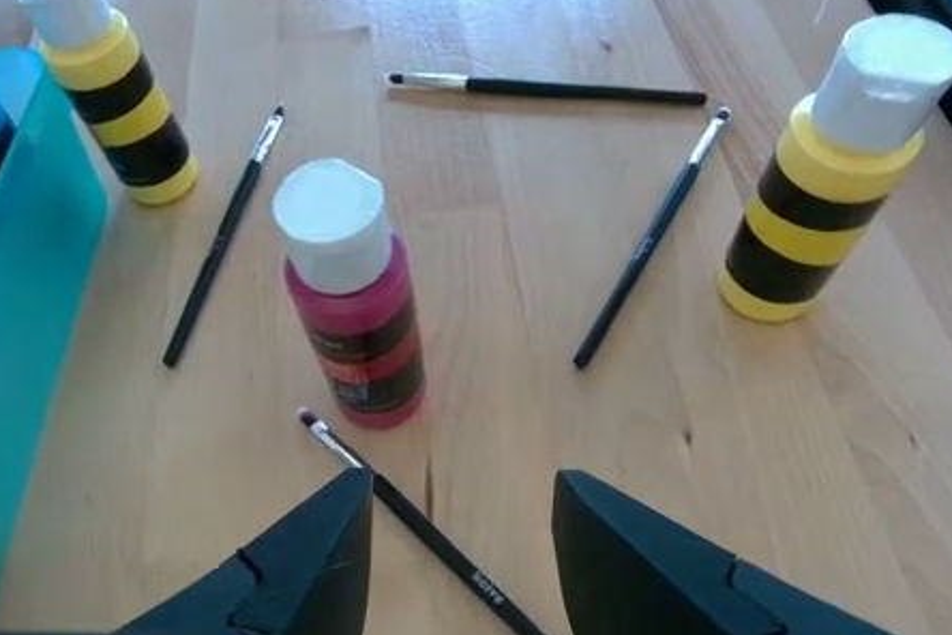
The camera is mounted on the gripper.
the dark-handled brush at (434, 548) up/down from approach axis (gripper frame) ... 7cm down
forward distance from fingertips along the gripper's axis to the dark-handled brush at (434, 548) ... 9cm
